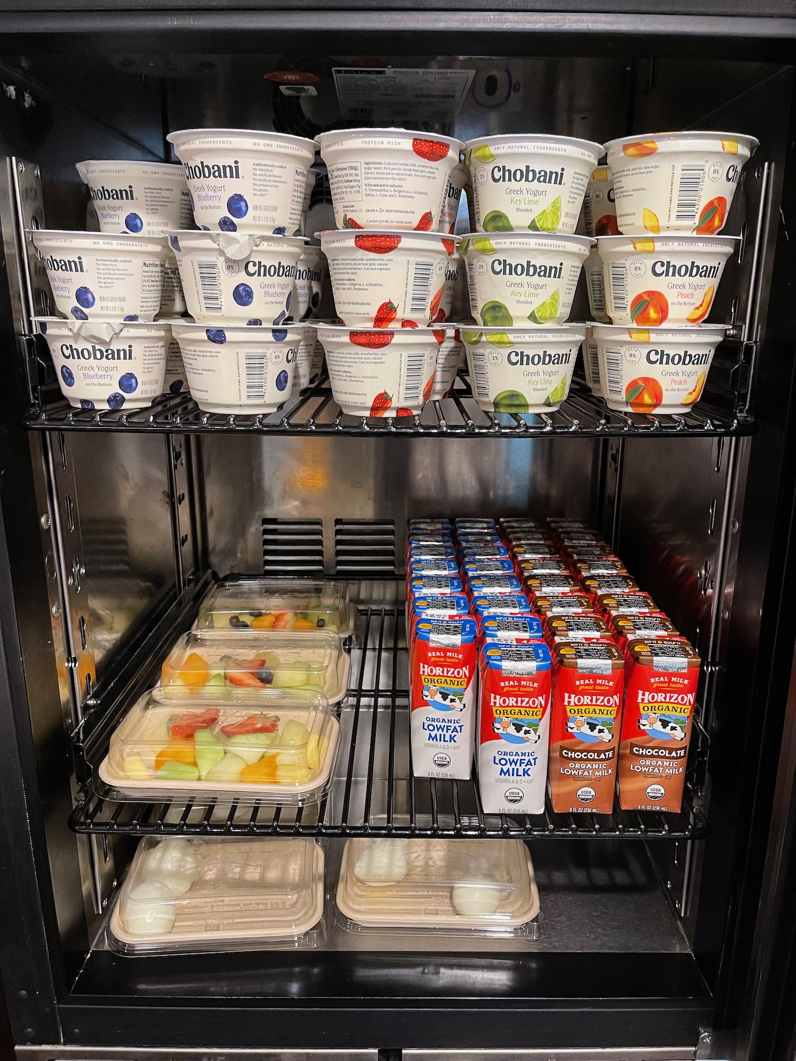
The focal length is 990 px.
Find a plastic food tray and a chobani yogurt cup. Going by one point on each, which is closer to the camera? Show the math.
Plastic food tray: pixel (219, 896), depth ≈ 78.7 cm
Chobani yogurt cup: pixel (676, 179), depth ≈ 63.8 cm
Comparison: 63.8 < 78.7
Closer: chobani yogurt cup
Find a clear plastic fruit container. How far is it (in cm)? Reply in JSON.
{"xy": [222, 747], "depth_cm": 74.8}
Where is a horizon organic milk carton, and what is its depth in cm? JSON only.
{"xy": [513, 727], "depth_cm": 69.2}
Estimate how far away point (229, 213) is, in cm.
64.3
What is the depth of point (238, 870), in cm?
80.9
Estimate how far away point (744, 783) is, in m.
0.67
